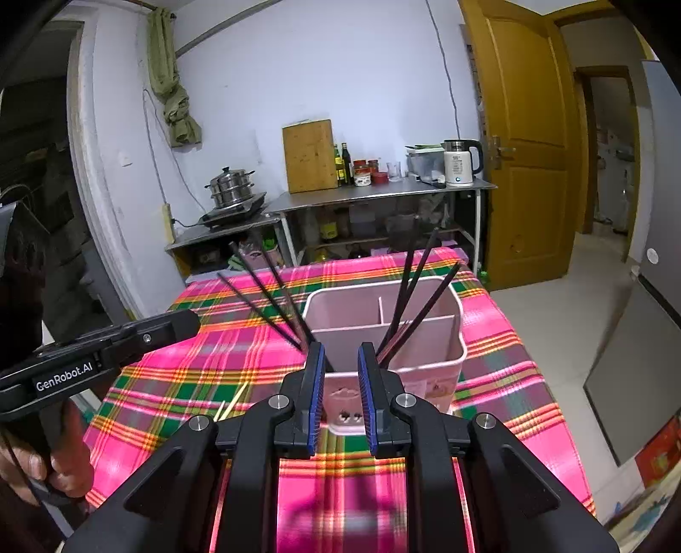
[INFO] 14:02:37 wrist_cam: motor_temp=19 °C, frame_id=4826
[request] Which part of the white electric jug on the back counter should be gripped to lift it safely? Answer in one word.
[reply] Handle
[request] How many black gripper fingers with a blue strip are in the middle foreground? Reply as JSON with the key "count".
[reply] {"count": 2}
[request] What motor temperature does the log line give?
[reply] 19 °C
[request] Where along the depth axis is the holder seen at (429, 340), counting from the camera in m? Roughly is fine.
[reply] 0.25
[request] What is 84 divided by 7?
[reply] It is 12
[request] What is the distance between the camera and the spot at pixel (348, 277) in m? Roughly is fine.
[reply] 0.59
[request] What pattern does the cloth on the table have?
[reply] It has a bright plaid pattern with pink, green, yellow and red.
